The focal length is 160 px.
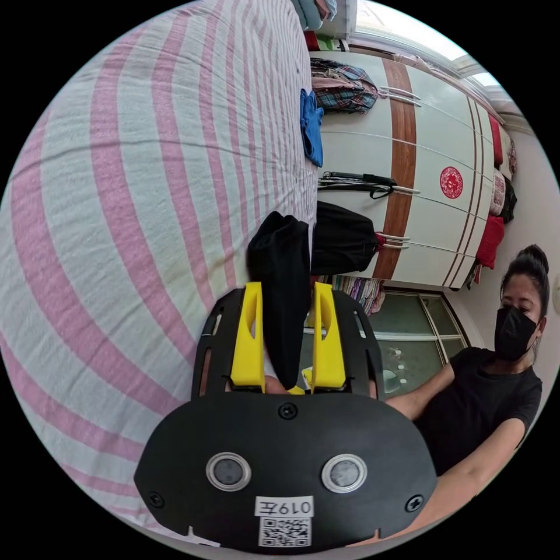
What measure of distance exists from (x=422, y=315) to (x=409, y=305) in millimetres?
274

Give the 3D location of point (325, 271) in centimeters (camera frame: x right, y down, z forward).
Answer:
(41.0, -11.5, 157.4)

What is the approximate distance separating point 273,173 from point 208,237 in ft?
0.54

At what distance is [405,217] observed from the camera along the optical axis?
1.22m

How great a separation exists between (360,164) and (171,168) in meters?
1.55

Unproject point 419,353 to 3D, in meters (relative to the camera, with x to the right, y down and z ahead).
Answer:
(1.781, 0.915, 1.593)

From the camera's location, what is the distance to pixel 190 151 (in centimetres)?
6.6

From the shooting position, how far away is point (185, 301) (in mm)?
83

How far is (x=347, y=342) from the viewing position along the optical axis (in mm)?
76

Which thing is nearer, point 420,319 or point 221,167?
point 221,167

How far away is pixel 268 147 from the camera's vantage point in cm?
16.9

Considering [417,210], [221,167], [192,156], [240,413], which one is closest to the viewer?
[240,413]

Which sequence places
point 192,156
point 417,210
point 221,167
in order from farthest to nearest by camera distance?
point 417,210
point 221,167
point 192,156

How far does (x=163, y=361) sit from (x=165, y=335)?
0.047ft

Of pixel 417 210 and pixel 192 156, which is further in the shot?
pixel 417 210

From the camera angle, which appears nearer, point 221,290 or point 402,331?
point 221,290

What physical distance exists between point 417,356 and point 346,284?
1392mm

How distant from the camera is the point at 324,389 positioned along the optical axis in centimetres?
6.2

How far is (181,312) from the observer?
0.260 feet

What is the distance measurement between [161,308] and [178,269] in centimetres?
2.2

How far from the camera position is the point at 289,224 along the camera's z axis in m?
0.20

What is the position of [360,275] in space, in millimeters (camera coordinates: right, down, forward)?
(853, -85, 1708)

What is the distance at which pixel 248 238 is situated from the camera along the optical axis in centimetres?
15.8
